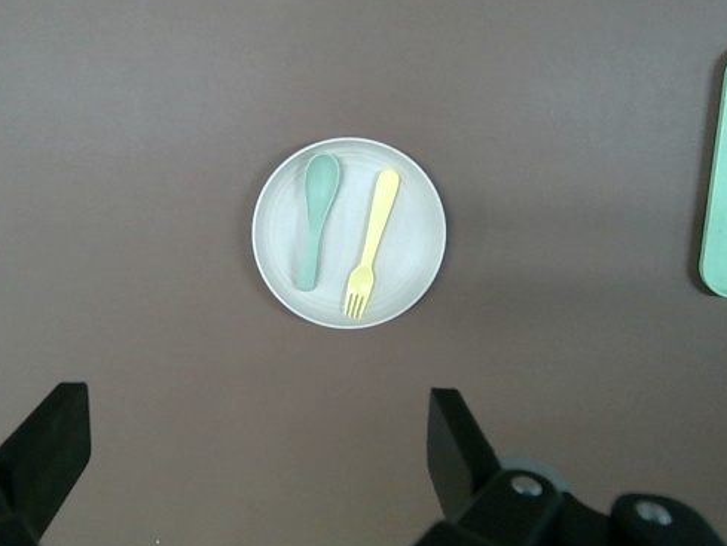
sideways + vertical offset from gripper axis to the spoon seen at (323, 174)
3.8 cm to the right, 5.3 cm up
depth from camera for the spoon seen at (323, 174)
59.9 cm
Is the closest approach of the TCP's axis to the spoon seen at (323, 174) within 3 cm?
No
